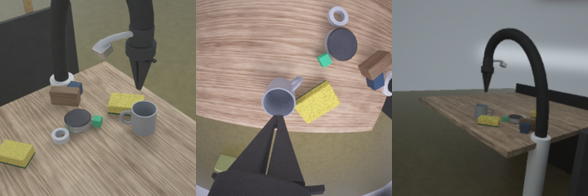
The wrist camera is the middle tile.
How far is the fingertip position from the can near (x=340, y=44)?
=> 21.7 centimeters away.
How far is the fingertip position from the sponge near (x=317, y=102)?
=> 15.5 centimeters away.
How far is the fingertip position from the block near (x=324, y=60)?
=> 18.0 centimeters away.
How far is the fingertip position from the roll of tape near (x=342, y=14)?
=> 29.1 centimeters away.
